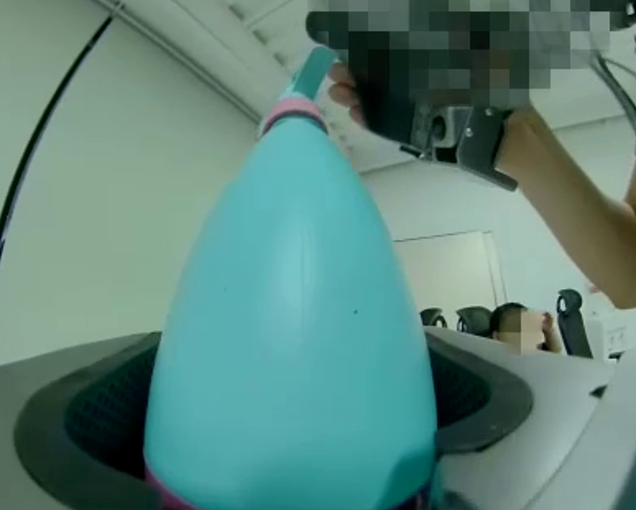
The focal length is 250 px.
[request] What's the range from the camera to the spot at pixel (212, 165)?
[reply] Looks like 4.7 ft.
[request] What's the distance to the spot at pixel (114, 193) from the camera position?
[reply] Maybe 2.9 ft.
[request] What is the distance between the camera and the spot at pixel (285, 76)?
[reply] 5.8 ft.
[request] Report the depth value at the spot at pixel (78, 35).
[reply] 1.9 ft.
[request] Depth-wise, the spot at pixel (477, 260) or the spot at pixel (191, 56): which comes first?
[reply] Closer: the spot at pixel (191, 56)
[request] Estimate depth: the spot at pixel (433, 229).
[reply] The depth is 8.6 ft.
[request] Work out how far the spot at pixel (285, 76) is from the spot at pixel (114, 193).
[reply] My estimate is 5.6 ft.
